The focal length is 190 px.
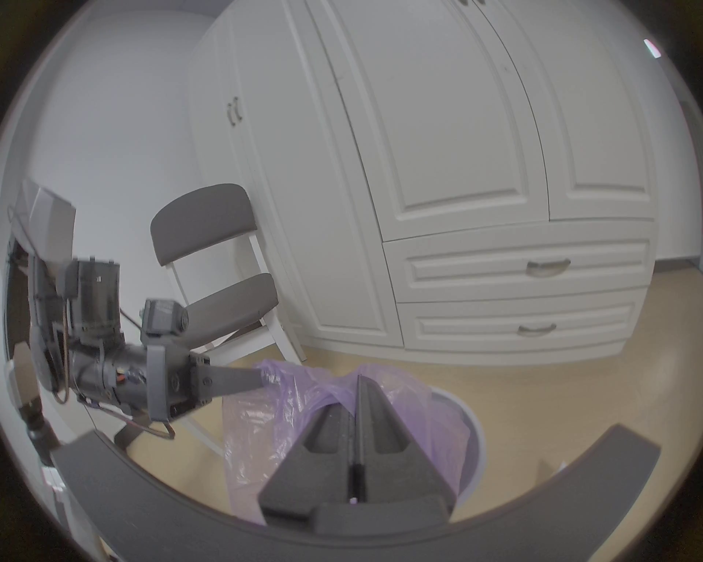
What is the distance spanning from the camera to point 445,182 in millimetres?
354

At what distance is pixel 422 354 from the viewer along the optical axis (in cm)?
59.6

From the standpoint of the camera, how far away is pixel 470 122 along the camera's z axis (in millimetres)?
271

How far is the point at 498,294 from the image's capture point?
15.64 inches

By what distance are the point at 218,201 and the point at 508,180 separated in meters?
0.82

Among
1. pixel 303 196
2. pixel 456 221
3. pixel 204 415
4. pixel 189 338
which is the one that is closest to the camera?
pixel 189 338

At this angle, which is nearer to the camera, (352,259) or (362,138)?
(362,138)

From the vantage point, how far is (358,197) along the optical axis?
1.493ft

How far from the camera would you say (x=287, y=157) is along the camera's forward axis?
1.591ft

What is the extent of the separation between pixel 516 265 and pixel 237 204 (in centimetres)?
83.3

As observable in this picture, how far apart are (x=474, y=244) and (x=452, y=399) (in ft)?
1.06

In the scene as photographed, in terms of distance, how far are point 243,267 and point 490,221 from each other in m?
0.95

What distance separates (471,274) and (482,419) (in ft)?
1.25

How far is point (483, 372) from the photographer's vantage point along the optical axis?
49.2 cm

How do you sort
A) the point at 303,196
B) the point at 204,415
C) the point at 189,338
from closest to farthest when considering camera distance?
1. the point at 189,338
2. the point at 303,196
3. the point at 204,415

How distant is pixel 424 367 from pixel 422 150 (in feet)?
2.10

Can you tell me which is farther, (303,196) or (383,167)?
(303,196)

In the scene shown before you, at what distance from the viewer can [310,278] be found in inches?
25.97

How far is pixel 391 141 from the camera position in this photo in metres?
0.36

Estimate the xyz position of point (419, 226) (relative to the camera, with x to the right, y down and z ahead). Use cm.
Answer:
(16.1, -12.9, 42.2)

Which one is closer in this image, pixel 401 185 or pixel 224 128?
pixel 401 185

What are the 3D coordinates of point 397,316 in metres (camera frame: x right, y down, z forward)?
(0.141, 0.107, 0.568)

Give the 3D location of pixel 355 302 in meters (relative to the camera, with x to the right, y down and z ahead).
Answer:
(0.013, 0.066, 0.616)
